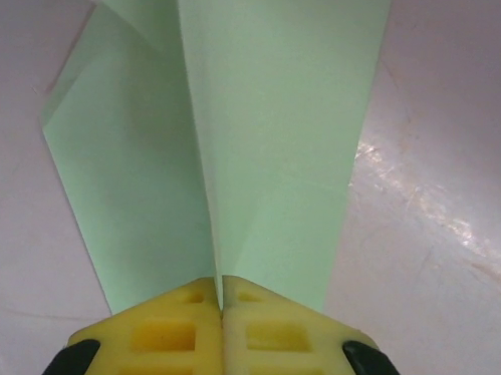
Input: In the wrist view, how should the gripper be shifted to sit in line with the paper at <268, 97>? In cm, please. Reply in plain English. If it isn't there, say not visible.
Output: The in-plane displacement between the gripper axis and the paper at <268, 97> amounts to 1 cm to the right and 3 cm up.
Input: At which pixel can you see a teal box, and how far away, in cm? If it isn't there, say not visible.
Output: not visible
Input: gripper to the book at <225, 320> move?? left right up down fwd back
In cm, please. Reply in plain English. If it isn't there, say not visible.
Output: not visible
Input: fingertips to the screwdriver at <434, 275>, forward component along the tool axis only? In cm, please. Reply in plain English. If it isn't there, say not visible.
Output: not visible
